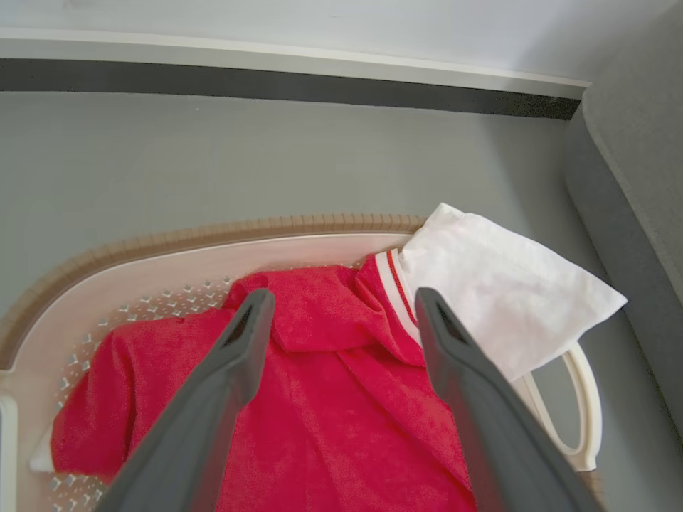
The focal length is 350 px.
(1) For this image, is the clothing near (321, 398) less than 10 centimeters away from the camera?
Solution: Nope
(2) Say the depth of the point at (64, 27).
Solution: Approximately 29.8 centimeters
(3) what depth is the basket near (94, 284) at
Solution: Approximately 17.6 centimeters
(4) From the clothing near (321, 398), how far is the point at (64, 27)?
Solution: Approximately 39.5 centimeters
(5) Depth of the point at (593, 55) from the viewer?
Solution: Approximately 50.6 centimeters
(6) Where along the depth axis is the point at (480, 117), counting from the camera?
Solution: Approximately 52.0 centimeters
